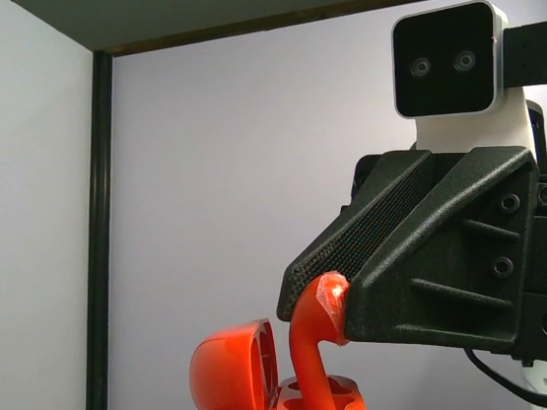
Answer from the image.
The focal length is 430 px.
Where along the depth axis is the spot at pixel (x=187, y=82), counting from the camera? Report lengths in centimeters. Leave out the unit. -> 92.3
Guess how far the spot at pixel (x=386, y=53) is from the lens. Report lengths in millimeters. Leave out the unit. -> 787
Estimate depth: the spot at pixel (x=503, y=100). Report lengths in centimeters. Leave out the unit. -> 16.4
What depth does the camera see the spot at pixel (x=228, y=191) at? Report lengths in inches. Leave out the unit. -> 34.2
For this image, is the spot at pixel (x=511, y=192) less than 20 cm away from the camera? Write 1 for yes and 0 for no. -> 1
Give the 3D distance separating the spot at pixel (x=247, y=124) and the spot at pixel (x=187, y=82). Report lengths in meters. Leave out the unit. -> 0.170
